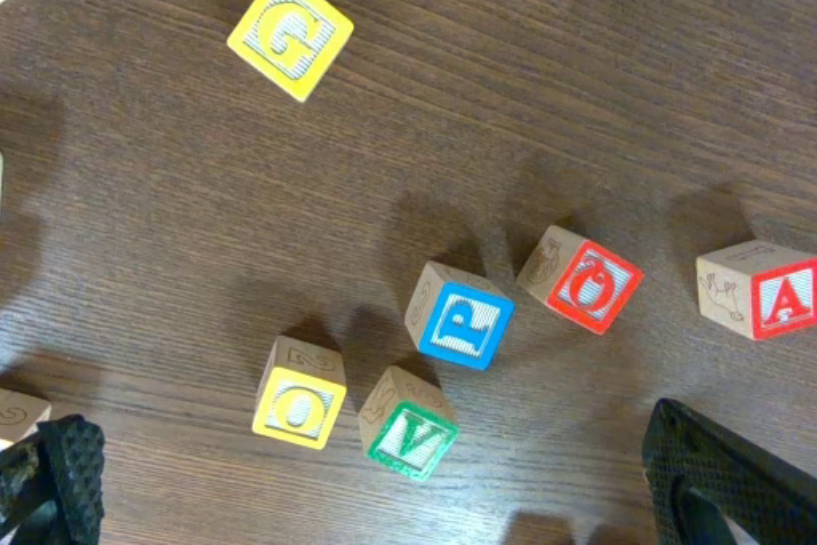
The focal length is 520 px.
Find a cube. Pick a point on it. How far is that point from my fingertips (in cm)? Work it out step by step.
Where the fingertips would meet: at (351, 442), depth ≈ 9.5 cm
Cube: at (290, 34), depth ≈ 16.8 cm
Ahead = object depth - fingertip depth = 16.8 - 9.5 = 7.3 cm
Right of the fingertips ≈ -2.1 cm
Down from the fingertips ≈ -10.6 cm
Total distance = sqrt(ahead^2 + right^2 + down^2) = sqrt(7.3^2 + (-2.1)^2 + (-10.6)^2) = 13.0 cm
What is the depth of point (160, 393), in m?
0.229
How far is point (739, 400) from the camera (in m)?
0.259
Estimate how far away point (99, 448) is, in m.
0.090
